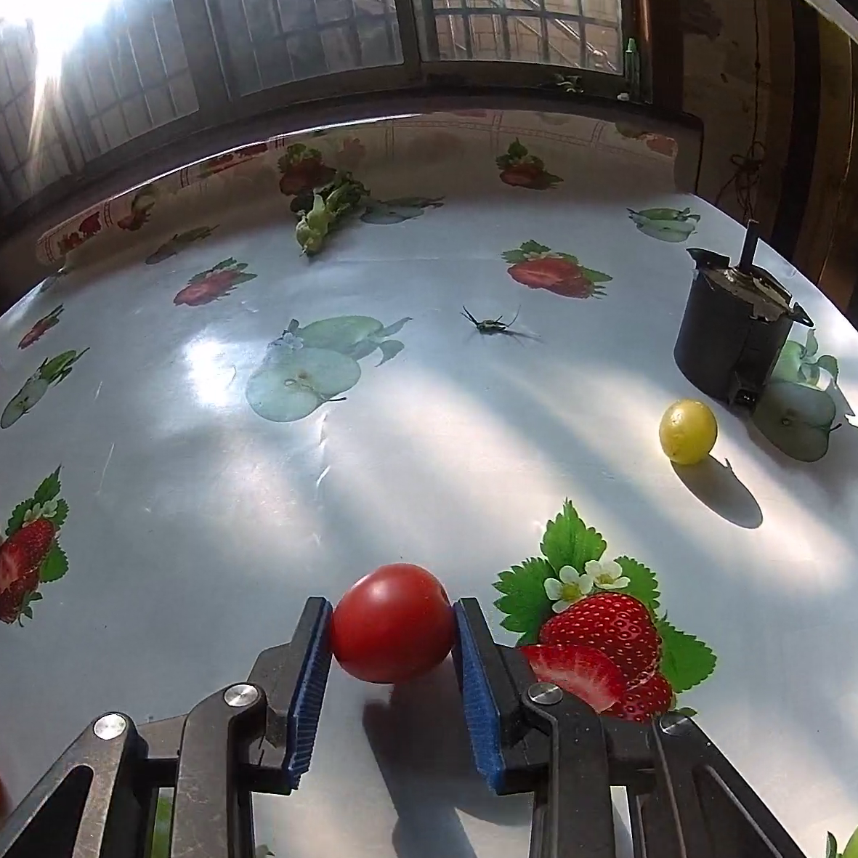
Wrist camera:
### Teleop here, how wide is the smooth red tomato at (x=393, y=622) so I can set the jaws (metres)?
0.034 metres

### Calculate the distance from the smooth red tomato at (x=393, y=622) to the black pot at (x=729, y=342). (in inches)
7.8 inches

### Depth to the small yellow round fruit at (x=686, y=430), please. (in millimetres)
148 millimetres

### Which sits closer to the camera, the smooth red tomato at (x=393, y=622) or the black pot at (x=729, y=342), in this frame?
the smooth red tomato

